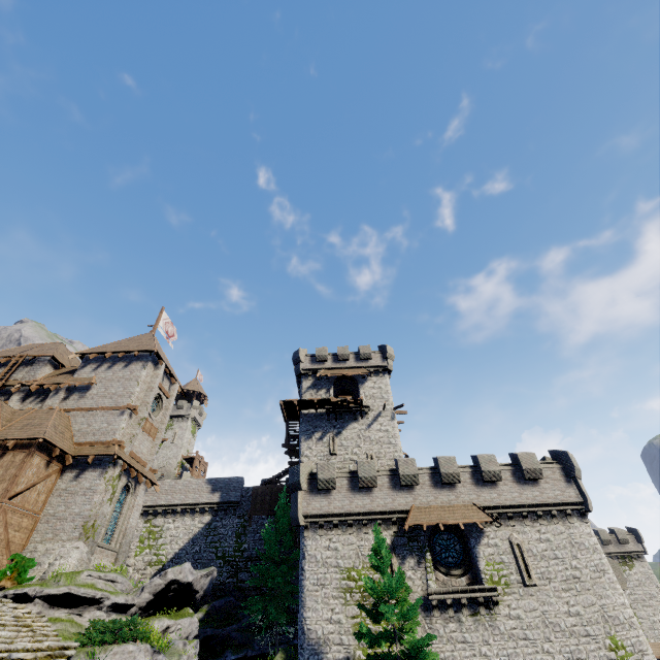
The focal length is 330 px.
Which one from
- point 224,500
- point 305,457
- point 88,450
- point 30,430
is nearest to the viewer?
point 30,430

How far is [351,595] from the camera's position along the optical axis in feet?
66.3

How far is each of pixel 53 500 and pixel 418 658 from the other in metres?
23.0

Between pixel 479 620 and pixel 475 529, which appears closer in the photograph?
pixel 479 620

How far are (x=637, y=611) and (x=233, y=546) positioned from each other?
176ft

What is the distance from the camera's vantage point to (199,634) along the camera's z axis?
25938mm

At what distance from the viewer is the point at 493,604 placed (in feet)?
64.2

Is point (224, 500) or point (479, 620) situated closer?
point (479, 620)

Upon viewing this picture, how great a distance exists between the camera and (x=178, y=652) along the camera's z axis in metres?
15.6

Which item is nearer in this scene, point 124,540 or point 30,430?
point 30,430

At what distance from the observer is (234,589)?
3100 cm

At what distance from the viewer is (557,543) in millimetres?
21703

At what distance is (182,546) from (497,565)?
29304mm

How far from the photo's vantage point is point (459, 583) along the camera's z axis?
2072 centimetres

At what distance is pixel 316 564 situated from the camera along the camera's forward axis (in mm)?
21281

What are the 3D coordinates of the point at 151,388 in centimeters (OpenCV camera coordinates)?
(-1511, 492, 2788)

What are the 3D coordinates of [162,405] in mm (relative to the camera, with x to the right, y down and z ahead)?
(-15203, 6876, 29938)

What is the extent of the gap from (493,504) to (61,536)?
2765cm

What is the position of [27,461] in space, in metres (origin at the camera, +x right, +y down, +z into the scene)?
(-18.04, 7.84, 19.67)

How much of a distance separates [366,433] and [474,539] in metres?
12.8

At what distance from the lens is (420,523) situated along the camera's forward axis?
2166 centimetres

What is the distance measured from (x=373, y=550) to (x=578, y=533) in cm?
1446

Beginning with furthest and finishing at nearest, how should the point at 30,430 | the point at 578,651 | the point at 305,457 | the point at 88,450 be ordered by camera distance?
the point at 305,457 → the point at 88,450 → the point at 30,430 → the point at 578,651
